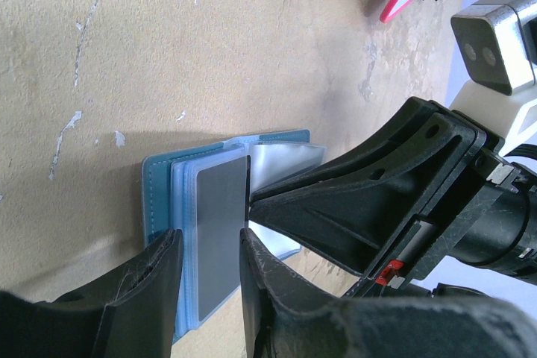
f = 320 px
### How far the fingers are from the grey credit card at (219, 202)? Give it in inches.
1.4 in

